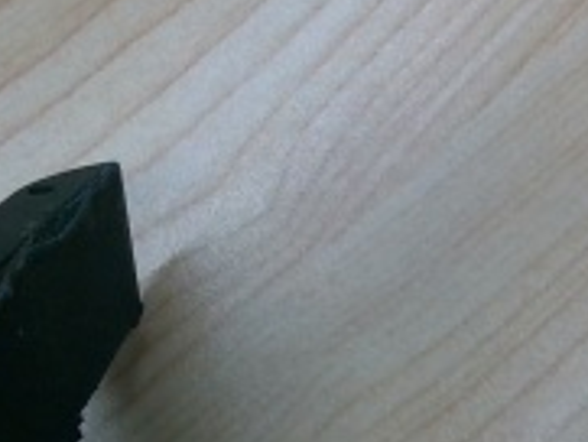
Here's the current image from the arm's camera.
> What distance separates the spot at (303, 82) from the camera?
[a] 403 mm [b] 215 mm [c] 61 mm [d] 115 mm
d
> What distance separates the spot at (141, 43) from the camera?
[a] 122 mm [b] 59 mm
a
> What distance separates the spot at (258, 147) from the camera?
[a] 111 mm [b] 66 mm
a
